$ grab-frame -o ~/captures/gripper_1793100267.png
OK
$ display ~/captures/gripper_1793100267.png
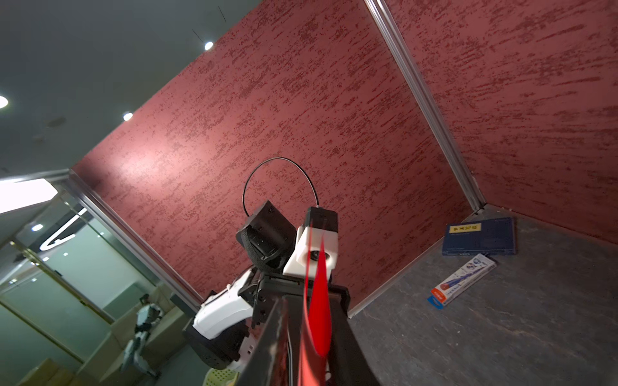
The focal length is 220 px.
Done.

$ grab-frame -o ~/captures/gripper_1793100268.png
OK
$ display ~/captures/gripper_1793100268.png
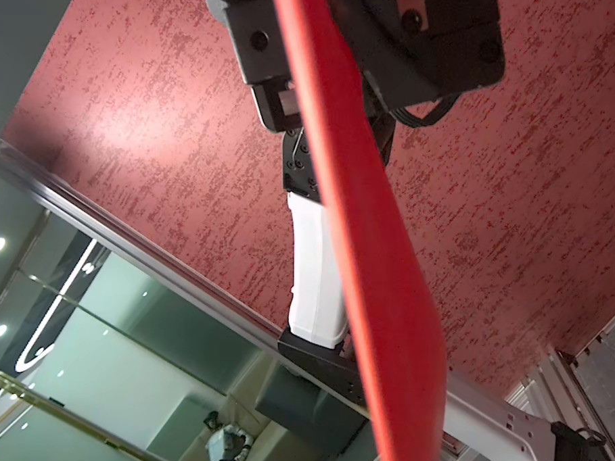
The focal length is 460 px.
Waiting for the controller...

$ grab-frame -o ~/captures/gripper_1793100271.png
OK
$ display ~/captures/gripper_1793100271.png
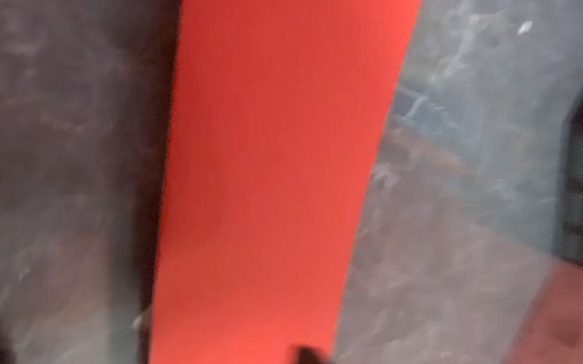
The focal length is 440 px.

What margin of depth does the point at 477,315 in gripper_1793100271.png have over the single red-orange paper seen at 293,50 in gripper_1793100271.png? 31.3 cm
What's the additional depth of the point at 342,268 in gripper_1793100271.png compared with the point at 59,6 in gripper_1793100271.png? 13.1 cm
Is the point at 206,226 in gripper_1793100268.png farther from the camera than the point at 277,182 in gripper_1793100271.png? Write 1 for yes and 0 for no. 1
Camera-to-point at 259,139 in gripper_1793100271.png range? 12.4 cm
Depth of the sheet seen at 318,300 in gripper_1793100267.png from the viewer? 8.0 cm
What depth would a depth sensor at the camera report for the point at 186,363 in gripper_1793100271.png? 13.6 cm
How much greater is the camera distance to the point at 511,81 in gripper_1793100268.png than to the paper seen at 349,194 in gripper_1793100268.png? 58.7 cm
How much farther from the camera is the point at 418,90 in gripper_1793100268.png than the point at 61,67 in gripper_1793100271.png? 8.1 cm
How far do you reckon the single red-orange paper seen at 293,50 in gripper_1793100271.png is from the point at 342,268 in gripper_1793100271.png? 10.1 cm
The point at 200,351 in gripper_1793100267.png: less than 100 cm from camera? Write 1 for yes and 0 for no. 1
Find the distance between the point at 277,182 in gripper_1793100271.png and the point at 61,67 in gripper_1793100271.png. 7.9 cm
